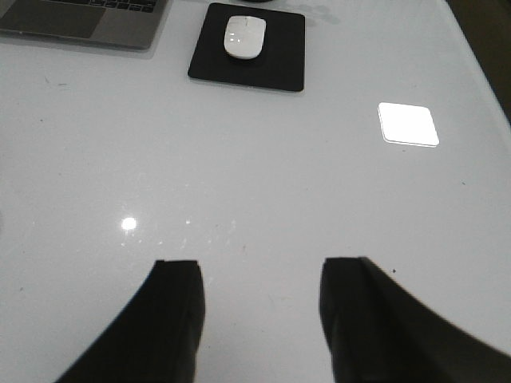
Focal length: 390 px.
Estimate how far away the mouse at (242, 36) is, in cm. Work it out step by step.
True span: about 5.6 cm
Opposite edges: (225, 34), (263, 40)
Span in pixels = sqrt((263 - 225)^2 + (40 - 34)^2) = 38 px
Depth = focal length * true span / span in pixels = 390 * 5.6 / 38 = 57.5 cm
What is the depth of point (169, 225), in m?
0.398
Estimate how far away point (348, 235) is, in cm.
41.0
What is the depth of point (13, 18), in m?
0.575
